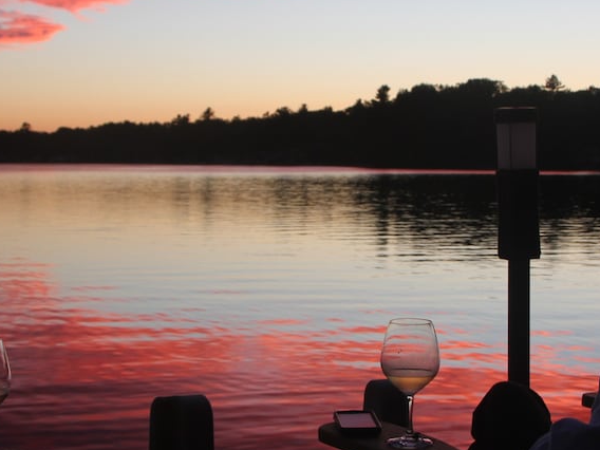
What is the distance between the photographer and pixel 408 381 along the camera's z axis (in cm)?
295

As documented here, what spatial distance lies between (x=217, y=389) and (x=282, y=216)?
30.4m

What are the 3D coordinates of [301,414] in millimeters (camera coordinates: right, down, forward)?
(18, 1655, 9352)

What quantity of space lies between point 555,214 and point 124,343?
1249 inches

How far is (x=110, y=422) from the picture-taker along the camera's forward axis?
9164 millimetres

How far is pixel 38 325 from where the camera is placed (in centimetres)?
1460

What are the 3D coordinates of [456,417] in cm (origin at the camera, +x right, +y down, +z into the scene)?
(137, 168, 923)

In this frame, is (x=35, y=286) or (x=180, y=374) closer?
(x=180, y=374)

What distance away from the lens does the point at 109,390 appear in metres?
10.4

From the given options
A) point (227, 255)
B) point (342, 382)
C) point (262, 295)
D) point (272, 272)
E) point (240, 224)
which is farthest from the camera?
point (240, 224)

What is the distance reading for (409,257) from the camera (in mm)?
24033

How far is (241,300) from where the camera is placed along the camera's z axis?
16.9 metres

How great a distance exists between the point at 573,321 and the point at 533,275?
6.15m

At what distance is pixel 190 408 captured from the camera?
12.2 feet

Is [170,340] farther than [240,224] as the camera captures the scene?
No

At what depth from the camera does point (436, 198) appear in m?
57.8

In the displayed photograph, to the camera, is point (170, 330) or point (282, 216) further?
point (282, 216)

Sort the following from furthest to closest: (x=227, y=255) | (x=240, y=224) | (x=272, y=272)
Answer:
(x=240, y=224) > (x=227, y=255) > (x=272, y=272)

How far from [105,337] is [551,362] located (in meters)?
5.52

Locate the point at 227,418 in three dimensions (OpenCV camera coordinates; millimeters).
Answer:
(-622, 1679, 9330)

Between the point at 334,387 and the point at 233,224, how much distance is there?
2602cm

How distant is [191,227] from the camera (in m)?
34.9

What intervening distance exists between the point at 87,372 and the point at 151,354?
3.55ft
